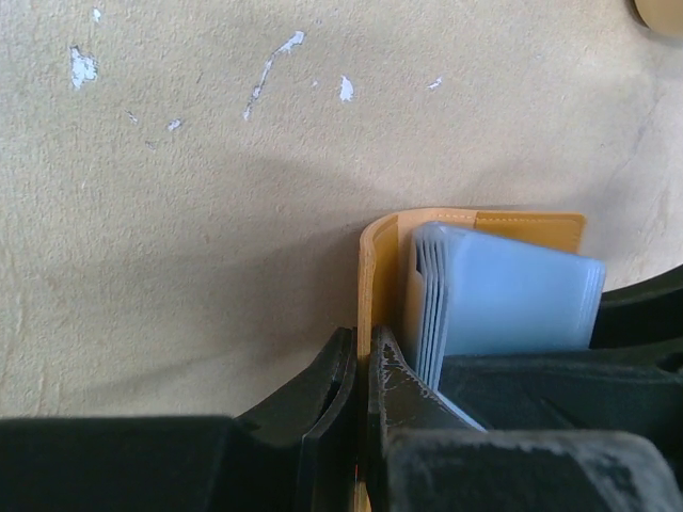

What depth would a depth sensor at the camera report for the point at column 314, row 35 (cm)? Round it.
Roughly 14 cm from the viewpoint.

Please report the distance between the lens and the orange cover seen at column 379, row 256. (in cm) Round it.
About 15 cm.

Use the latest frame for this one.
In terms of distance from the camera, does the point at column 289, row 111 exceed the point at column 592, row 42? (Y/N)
N

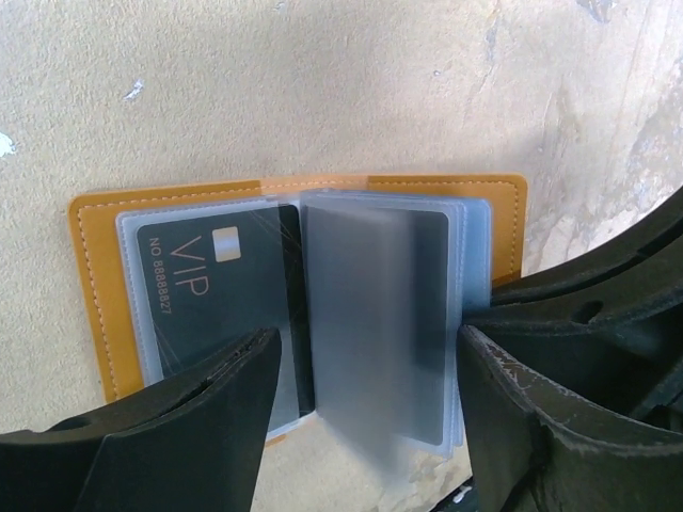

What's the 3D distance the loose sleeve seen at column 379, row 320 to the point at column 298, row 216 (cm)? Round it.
My estimate is 5 cm.

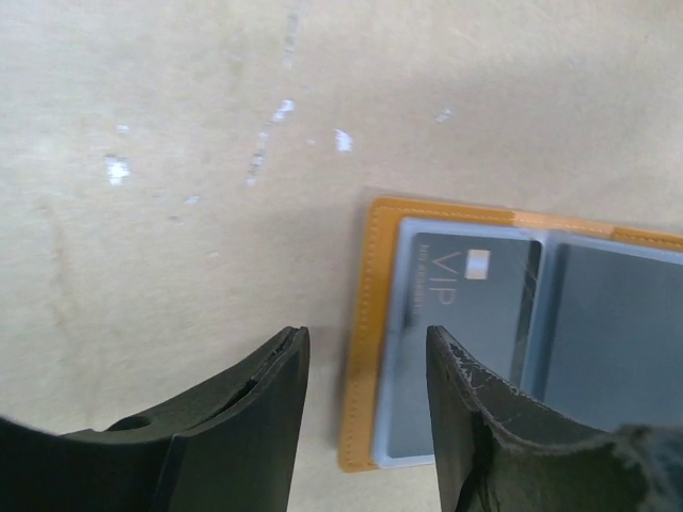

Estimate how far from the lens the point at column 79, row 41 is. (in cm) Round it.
The depth is 14 cm.

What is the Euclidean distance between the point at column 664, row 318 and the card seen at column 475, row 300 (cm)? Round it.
Looks like 6 cm.

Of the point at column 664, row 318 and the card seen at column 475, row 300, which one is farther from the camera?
The card seen at column 475, row 300 is further.

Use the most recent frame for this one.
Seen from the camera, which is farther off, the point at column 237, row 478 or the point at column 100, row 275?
The point at column 100, row 275, I'd say.

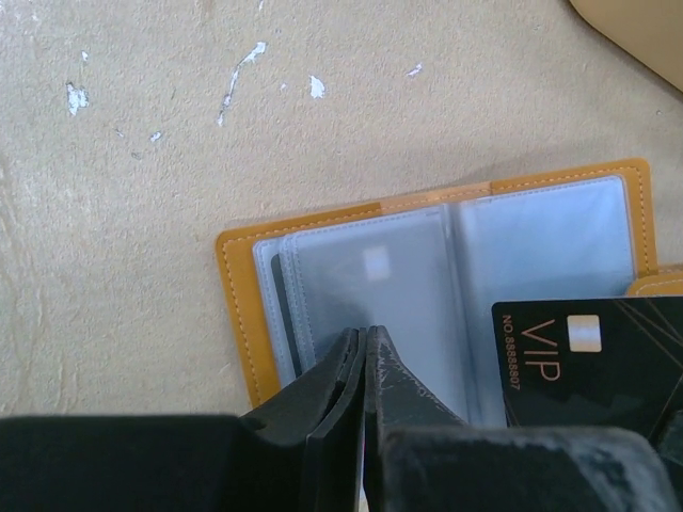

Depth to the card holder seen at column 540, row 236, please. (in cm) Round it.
Its depth is about 16 cm.

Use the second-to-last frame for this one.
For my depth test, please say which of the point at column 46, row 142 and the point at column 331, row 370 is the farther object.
I'd go with the point at column 331, row 370.

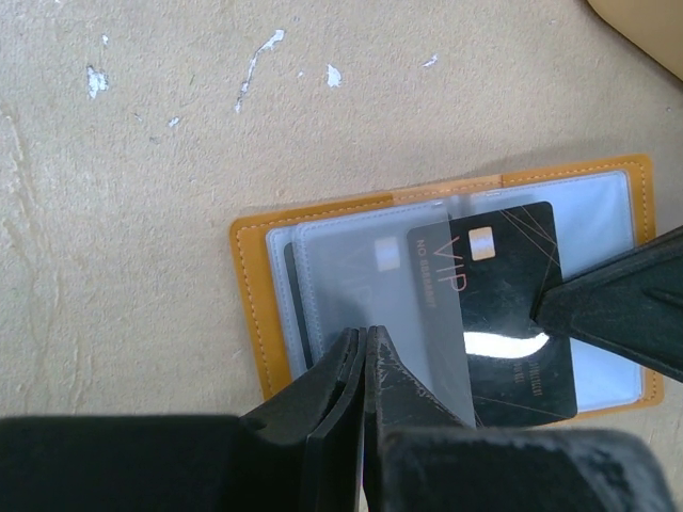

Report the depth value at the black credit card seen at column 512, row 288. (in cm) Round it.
16 cm from the camera.

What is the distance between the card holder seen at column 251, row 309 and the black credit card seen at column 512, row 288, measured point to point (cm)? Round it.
About 9 cm.

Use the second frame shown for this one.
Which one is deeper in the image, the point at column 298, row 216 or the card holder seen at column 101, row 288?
The point at column 298, row 216, I'd say.

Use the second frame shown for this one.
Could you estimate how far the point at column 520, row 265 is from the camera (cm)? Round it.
Roughly 17 cm from the viewpoint.

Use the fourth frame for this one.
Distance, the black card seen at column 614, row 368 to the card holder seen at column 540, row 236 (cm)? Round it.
My estimate is 5 cm.

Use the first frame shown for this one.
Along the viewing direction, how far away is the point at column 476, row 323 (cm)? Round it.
About 14 cm from the camera.

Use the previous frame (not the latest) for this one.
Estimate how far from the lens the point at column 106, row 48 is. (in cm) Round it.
14 cm or so.

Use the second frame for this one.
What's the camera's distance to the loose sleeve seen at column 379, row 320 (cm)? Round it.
The loose sleeve seen at column 379, row 320 sits about 15 cm away.

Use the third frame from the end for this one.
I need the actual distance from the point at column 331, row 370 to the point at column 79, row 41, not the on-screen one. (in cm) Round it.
About 13 cm apart.

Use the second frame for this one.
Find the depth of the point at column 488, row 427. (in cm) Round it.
That's 10 cm.

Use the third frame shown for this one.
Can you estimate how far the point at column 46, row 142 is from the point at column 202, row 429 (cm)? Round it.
roughly 12 cm

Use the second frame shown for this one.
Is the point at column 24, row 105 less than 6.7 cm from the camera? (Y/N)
N

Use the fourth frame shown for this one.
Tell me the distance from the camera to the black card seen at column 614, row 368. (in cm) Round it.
Its depth is about 12 cm.

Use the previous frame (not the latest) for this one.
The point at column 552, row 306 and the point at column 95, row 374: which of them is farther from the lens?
The point at column 95, row 374 is deeper.

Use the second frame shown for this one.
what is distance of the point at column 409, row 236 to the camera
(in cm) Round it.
Its depth is about 14 cm.

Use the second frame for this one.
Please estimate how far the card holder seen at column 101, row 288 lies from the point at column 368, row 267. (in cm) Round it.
About 8 cm apart.

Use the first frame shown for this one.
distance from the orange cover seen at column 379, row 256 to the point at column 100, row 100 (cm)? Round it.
roughly 9 cm

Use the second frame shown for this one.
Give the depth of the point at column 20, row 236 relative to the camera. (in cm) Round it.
The point at column 20, row 236 sits about 14 cm away.

